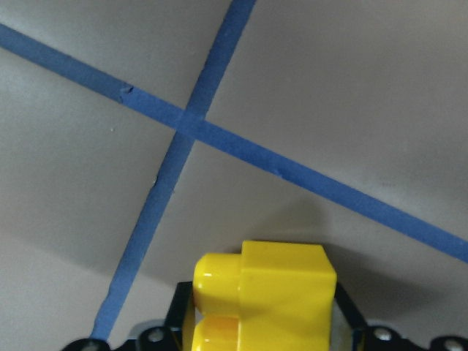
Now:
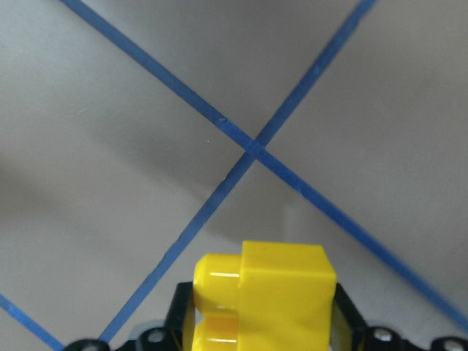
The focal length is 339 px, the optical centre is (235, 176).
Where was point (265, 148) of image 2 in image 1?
[205, 118]
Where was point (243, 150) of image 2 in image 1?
[172, 129]
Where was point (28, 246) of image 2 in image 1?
out of view
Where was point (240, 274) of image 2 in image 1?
moved
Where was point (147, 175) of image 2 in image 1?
[32, 207]
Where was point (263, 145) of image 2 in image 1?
[201, 115]
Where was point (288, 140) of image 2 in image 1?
[238, 95]
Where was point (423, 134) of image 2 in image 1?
[447, 35]
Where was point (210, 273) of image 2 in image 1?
moved
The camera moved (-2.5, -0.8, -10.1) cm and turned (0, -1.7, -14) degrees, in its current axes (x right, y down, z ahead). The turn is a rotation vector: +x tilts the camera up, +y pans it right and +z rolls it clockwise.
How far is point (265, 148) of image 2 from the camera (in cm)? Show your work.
Same point in image 1: (205, 118)
Lens distortion: small
Without the rotation = (205, 118) rotated by (0, 1.7, 14) degrees = (230, 114)
Parallax in x = 230 - 265 = -35 px
Pixels from centre = 230 - 235 = -5 px
Depth = (focal length · move right - pixels from centre · move ahead) / parallax = (339 · (-2.5) - (-5) · (-10.1)) / (-35) = (-847.5 - 50.5) / (-35) = -898 / (-35) = 25.7 cm
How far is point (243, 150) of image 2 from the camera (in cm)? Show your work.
Same point in image 1: (172, 129)
Lens distortion: small
Without the rotation = (172, 129) rotated by (0, 1.7, 14) degrees = (195, 117)
Parallax in x = 195 - 243 = -48 px
Pixels from centre = 195 - 235 = -40 px
Depth = (focal length · move right - pixels from centre · move ahead) / parallax = (339 · (-2.5) - (-40) · (-10.1)) / (-48) = (-847.5 - 404) / (-48) = -1251.5 / (-48) = 26.1 cm
